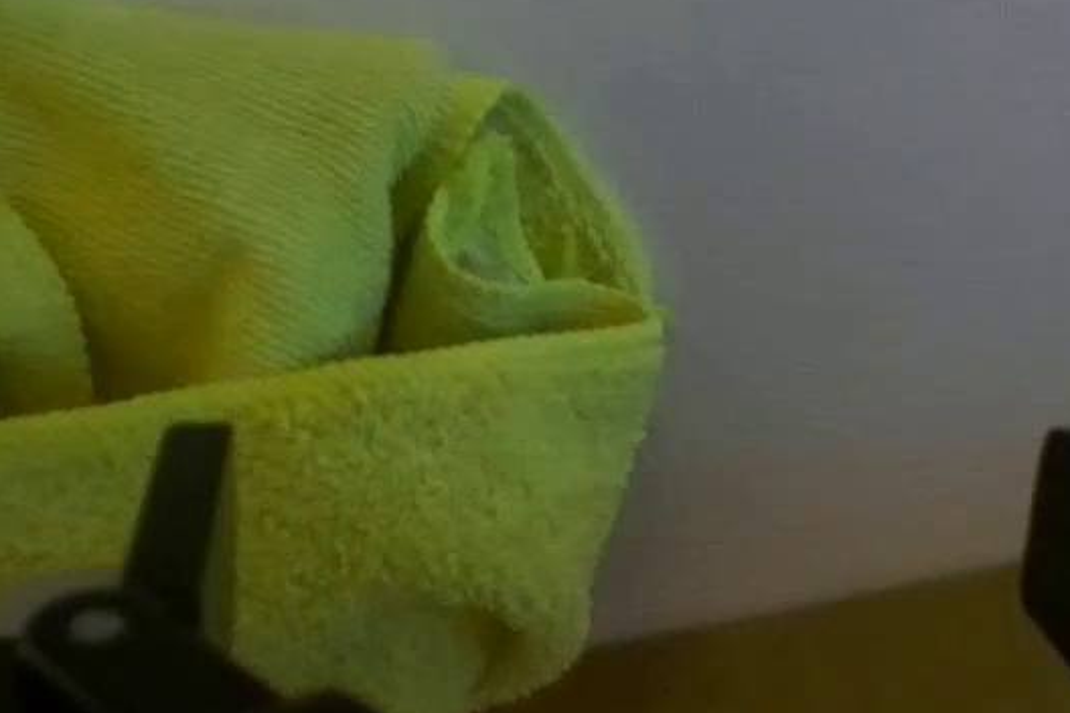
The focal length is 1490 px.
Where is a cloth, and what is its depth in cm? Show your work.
Location: (110, 142)
Opposite edges: (20, 600), (127, 2)
Apparent span = √((127 − 20)² + (600 − 2)²) = 607 px
Actual span ≈ 9.4 cm
Distance from the camera = focal length × actual span / apparent span = 1490 × 9.4 / 607 = 23.1 cm
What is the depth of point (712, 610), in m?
0.321
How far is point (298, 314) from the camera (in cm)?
22.2
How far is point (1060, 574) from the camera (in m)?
0.155
